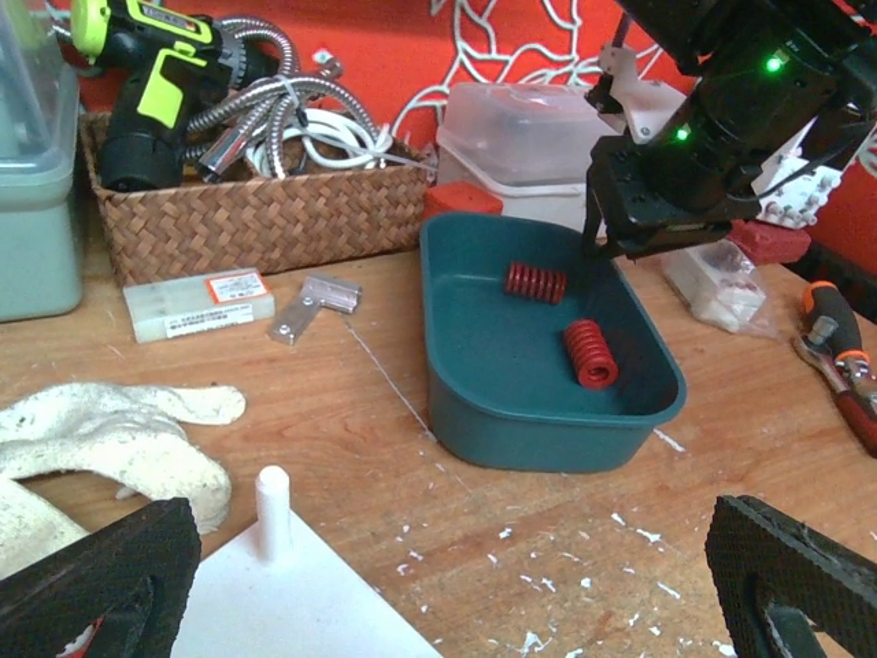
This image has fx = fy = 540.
How far forward, along the gripper's axis, is the large spring at (595, 366) from the tips of the jaws in m? -> about 0.279 metres
How far must I translate sideways so my jaws align with the large spring at (595, 366) in m? -> 0.106 metres to the right
